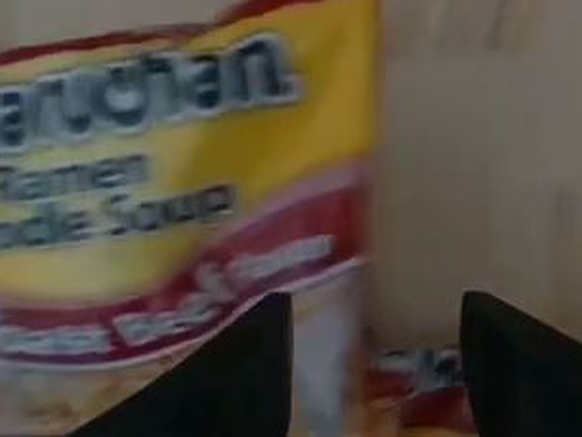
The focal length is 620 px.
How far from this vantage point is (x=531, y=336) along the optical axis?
0.275 feet

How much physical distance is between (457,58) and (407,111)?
0.02 meters

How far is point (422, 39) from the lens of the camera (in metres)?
0.16

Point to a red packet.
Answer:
(113, 195)

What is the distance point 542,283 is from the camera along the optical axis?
0.516 ft

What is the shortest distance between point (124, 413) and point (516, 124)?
0.410 feet

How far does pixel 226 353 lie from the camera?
3.13 inches

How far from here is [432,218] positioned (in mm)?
159

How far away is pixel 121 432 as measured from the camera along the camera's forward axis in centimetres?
6.1

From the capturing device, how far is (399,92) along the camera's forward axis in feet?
0.52

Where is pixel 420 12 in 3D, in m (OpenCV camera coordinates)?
(0.033, -0.053, 0.156)

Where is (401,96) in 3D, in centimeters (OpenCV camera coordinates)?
(2.9, -3.2, 15.8)

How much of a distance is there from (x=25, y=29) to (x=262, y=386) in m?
0.13

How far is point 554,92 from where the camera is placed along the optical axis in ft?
0.51

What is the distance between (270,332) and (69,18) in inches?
4.67

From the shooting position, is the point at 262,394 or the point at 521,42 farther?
the point at 521,42
